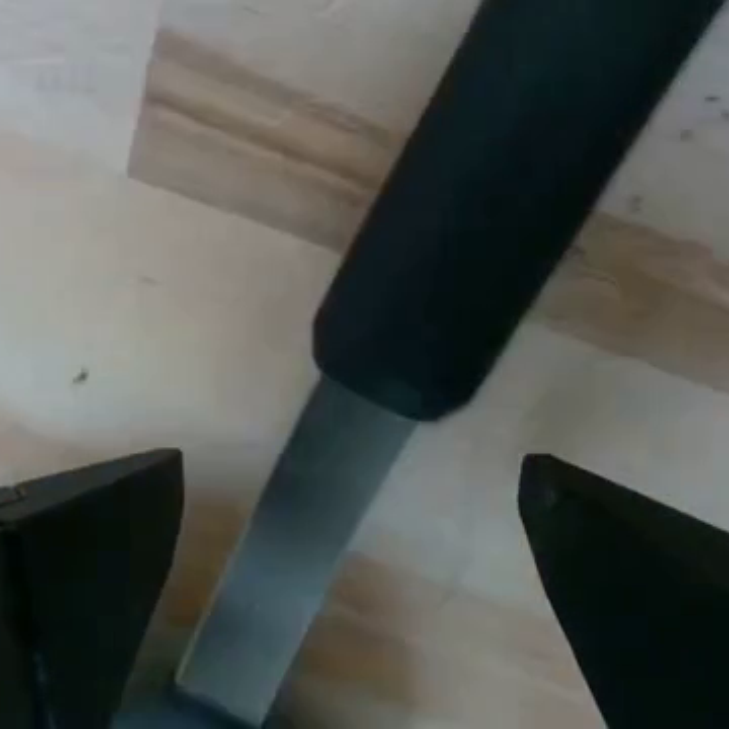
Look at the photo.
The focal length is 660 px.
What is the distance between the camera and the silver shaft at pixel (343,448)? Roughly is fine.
4 inches
